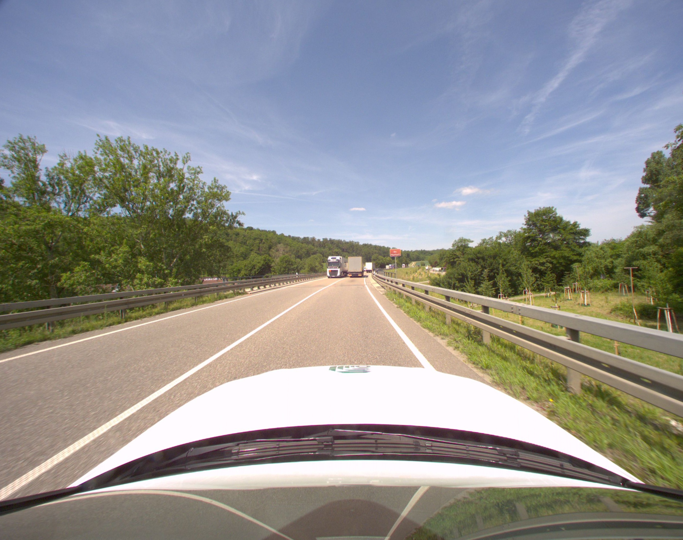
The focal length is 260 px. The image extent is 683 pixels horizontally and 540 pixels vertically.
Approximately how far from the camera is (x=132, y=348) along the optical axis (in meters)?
5.15

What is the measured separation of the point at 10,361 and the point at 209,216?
95.9ft

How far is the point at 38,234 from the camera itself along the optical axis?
78.2 feet

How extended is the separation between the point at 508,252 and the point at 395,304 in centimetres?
4458

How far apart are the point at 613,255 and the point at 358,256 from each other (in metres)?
51.8

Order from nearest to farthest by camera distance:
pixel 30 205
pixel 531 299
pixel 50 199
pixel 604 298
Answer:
pixel 30 205 → pixel 50 199 → pixel 604 298 → pixel 531 299

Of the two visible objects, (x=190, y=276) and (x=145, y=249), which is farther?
(x=190, y=276)

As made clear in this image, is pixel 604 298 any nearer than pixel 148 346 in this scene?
No

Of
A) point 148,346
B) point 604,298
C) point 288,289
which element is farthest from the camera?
point 604,298

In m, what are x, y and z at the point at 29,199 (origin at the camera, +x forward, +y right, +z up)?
(26.24, -32.51, 6.94)

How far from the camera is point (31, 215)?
2428 cm

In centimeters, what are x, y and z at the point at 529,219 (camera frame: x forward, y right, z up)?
(5279, 3784, 1000)

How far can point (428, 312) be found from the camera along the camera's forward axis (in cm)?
797

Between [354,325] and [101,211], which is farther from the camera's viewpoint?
[101,211]

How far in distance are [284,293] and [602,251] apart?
186ft

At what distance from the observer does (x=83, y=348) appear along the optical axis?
516 cm

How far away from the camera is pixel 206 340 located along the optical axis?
5669mm

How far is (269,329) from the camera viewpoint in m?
6.62

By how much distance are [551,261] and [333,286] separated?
59648 mm

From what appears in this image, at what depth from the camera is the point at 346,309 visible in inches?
378

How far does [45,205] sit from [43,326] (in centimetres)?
3291

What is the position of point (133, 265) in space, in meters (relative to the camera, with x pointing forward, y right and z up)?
(28.73, -23.91, 0.28)

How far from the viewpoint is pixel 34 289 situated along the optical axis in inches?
1111
